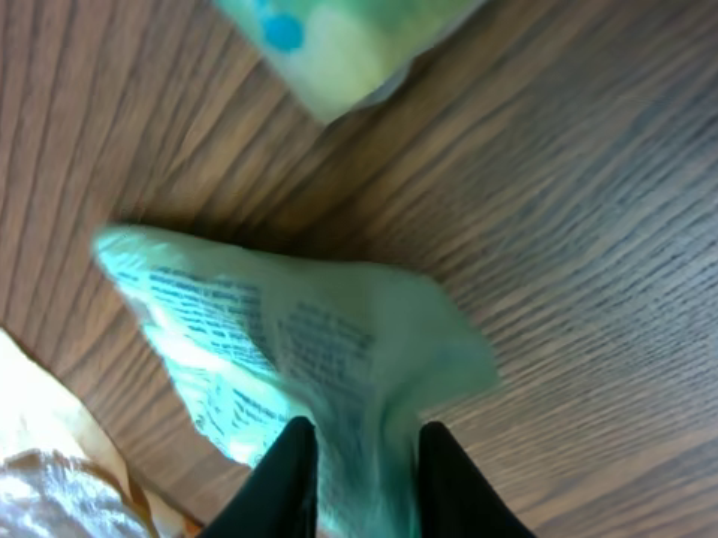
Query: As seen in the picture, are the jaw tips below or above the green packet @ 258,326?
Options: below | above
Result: below
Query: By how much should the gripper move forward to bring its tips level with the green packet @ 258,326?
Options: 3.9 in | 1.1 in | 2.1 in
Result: 1.1 in
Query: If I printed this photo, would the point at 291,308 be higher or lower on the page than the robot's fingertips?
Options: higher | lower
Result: higher
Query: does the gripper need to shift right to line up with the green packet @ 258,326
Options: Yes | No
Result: No
